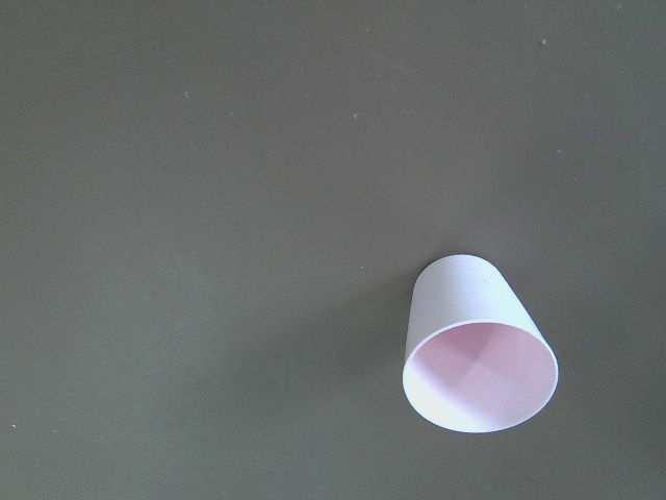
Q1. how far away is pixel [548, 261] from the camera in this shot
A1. Approx. 29.5 centimeters

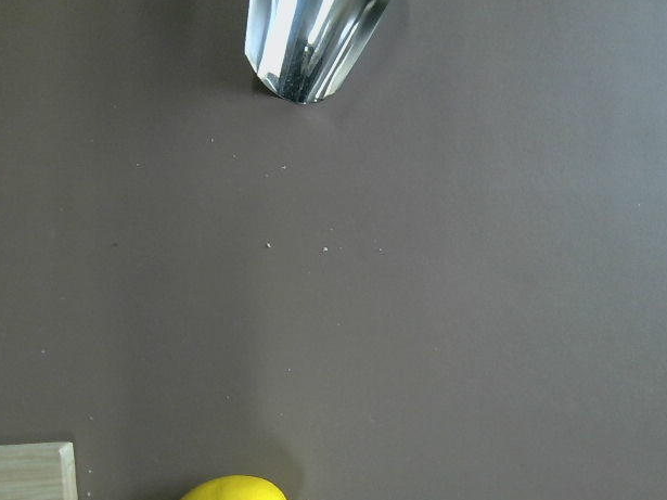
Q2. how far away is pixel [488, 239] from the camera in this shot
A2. Approx. 35.3 centimeters

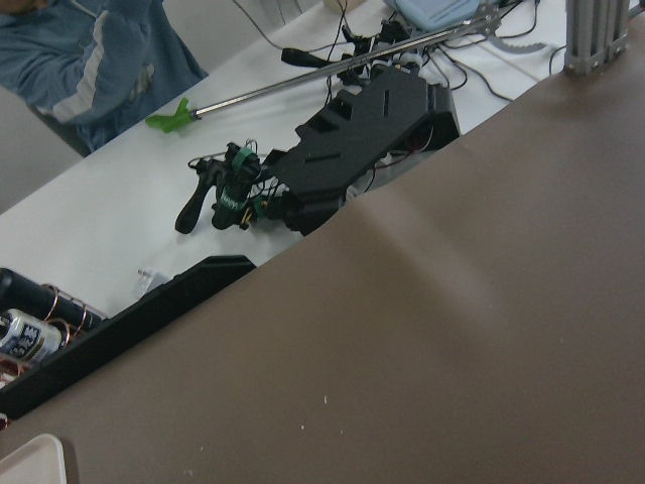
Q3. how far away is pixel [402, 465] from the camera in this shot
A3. Approx. 40.5 centimeters

